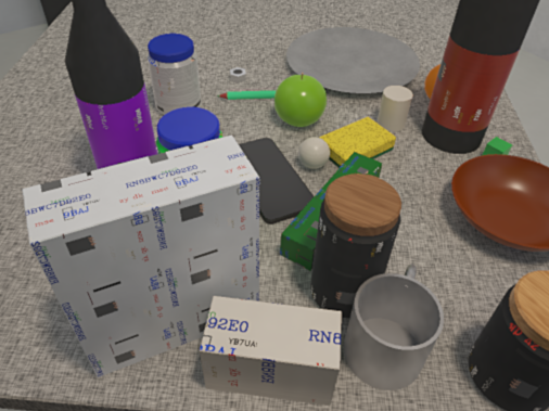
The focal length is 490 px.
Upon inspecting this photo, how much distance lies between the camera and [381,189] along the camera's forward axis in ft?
1.428

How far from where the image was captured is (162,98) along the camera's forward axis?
0.720m

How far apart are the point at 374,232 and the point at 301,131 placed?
0.349 meters

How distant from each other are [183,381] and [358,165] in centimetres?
33.2

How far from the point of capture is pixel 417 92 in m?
0.813

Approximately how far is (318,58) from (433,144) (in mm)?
291

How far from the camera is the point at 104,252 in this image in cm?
35.0

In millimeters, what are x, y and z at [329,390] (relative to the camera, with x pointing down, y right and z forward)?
(159, 47, 421)

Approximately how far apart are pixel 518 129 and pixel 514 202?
0.575 feet

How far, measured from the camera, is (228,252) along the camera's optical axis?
1.353 ft

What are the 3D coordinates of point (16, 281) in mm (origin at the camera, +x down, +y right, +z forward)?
(83, -281, 528)

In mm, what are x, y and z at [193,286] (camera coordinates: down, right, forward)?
(71, -71, 424)

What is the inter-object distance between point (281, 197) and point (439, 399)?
0.289 meters

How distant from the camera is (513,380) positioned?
40.9 cm

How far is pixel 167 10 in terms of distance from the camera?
3.337 ft

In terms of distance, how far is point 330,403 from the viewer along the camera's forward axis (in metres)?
0.439

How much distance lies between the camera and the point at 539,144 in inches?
88.54

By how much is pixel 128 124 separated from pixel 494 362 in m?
0.430
